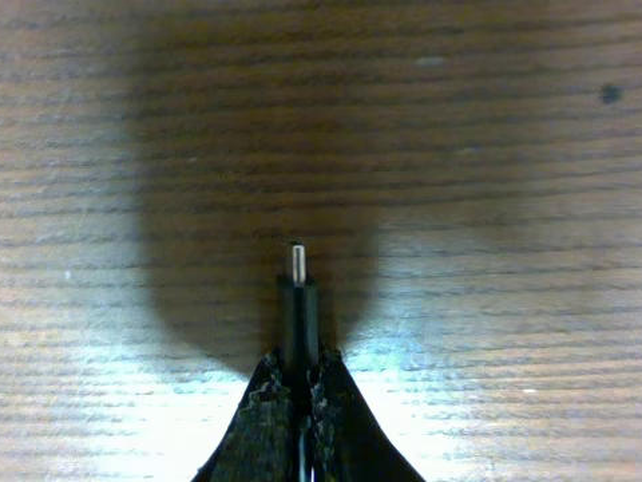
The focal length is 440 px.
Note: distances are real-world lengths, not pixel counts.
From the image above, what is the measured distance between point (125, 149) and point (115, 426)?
6.5 centimetres

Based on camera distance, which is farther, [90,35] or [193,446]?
[193,446]

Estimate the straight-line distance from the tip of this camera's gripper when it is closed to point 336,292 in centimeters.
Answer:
2.7

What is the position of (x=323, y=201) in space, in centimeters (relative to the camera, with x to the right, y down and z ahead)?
(0.0, -0.7, 8.0)

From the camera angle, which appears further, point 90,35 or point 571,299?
point 571,299

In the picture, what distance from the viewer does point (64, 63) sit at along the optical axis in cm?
6.9

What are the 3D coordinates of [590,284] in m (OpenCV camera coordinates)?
(0.053, 0.009, 0.089)

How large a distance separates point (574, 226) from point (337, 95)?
0.051 meters

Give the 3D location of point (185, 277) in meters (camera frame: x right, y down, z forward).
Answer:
(-0.027, 0.007, 0.084)

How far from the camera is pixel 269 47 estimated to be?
0.071 m

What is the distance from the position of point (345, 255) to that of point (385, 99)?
0.029m

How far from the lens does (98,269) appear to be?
0.083 meters

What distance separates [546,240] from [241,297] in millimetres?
60

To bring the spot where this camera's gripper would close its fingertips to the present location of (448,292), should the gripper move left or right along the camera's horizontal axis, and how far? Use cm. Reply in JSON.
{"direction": "right", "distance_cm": 3.2}

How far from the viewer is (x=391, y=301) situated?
3.48 inches

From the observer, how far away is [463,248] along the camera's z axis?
8.5 centimetres

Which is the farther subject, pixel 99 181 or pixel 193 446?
pixel 193 446

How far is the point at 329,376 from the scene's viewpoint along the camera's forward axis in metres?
0.084

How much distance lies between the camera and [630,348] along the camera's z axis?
9.5cm

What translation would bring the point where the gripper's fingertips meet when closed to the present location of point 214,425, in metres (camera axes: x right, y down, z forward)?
(-0.017, 0.008, 0.003)

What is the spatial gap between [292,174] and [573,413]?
8.2 centimetres

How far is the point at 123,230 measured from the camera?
80 millimetres

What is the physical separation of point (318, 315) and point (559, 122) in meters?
0.056

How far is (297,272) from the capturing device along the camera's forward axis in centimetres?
8.4
